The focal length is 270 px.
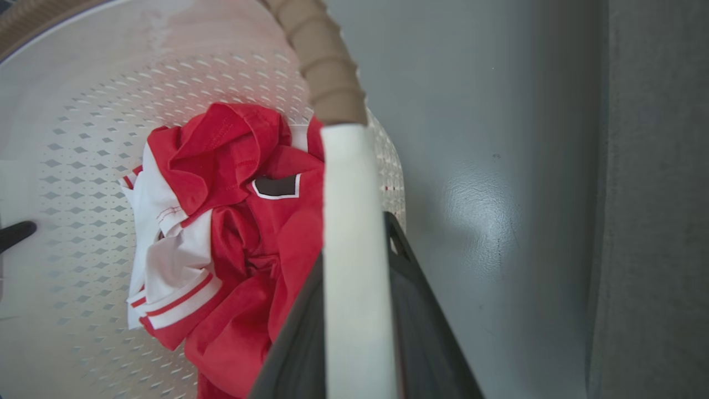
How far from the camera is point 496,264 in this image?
25.7cm

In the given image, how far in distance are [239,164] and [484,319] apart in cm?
26.5

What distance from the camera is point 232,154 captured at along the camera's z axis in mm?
203

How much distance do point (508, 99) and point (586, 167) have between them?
3.61 inches

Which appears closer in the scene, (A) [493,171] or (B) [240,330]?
(B) [240,330]

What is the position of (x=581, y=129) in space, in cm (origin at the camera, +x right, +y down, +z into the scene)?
(20.4, -6.1, 23.5)

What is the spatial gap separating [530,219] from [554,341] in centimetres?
11.0

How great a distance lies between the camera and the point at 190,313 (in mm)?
174

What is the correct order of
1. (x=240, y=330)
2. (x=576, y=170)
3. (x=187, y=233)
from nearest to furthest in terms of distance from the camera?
(x=240, y=330) < (x=187, y=233) < (x=576, y=170)

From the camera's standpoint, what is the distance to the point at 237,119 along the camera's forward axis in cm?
19.2

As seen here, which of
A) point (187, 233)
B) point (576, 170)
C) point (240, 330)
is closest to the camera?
point (240, 330)

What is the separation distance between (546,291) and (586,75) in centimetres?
19.7

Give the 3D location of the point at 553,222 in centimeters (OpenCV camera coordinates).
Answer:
(18.5, 2.2, 24.6)

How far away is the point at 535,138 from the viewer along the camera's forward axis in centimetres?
24.5

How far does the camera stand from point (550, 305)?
246 mm

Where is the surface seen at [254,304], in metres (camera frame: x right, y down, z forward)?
(-0.063, 0.069, 0.175)

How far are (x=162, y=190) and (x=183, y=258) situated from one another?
5.4 centimetres

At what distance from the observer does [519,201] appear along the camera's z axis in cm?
25.5

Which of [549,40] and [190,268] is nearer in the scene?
[190,268]

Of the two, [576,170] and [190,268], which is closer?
[190,268]

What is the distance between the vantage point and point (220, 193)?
20.1cm

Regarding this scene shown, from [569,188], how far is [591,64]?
0.109 metres

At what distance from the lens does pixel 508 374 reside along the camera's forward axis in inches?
9.74
